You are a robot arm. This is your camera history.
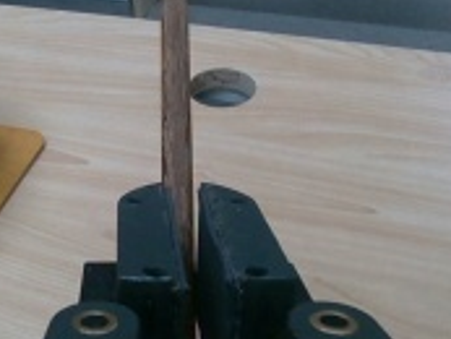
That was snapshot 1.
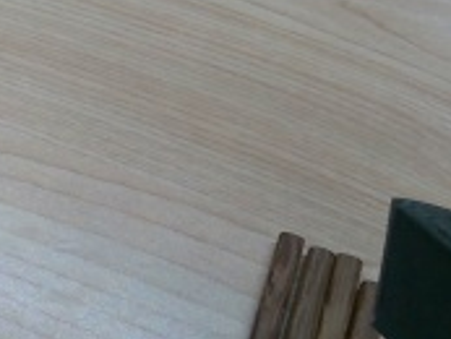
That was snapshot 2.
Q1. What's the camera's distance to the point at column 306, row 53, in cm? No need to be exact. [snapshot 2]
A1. 20 cm.

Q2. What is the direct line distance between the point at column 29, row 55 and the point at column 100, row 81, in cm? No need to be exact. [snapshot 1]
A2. 8 cm.

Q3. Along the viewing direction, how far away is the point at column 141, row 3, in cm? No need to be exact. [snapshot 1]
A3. 168 cm.

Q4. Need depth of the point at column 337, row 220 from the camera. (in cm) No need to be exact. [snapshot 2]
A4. 17 cm.

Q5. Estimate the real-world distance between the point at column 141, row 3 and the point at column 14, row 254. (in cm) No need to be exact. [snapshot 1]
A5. 148 cm.

